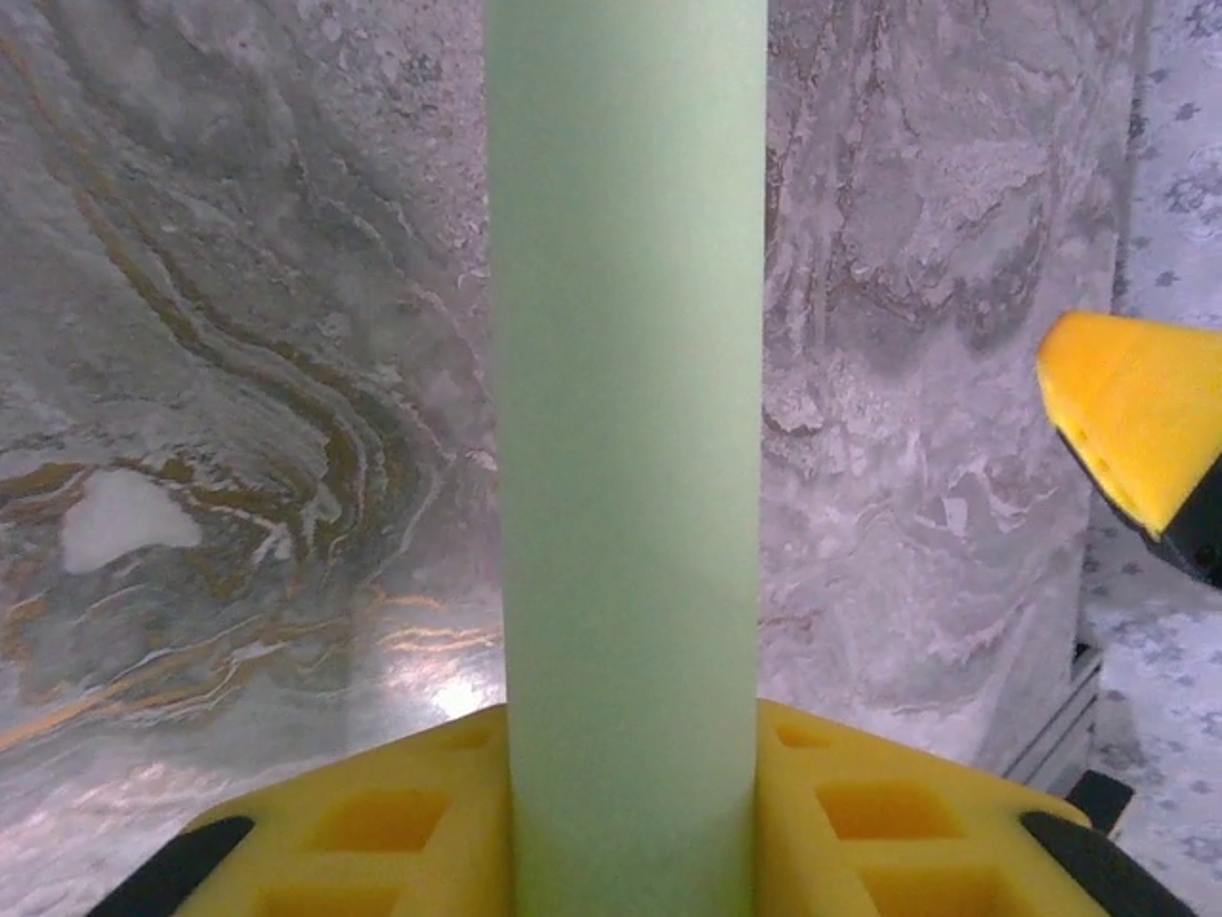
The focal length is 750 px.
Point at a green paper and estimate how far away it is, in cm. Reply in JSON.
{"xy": [625, 104], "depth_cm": 5.5}
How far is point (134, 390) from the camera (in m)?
0.133
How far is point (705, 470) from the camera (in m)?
0.060
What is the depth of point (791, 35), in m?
0.242
